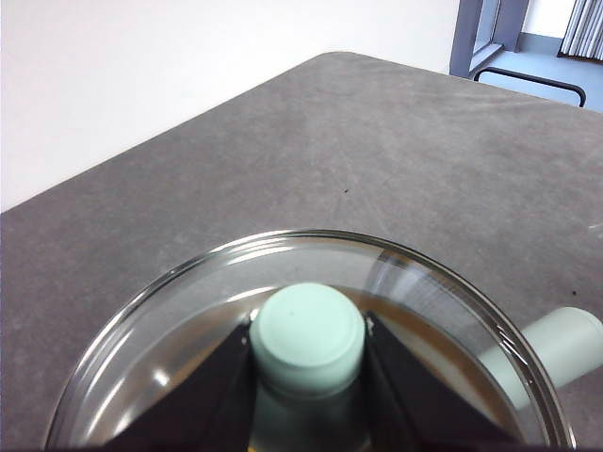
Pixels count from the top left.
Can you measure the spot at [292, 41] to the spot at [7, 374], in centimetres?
approx. 64.0 centimetres

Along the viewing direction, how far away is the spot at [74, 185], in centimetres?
approx. 52.2 centimetres

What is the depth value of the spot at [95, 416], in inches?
approx. 5.8 inches

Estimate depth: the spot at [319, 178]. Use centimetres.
approx. 52.3 centimetres

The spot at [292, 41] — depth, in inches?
approx. 29.6 inches

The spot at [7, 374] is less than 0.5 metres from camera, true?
yes

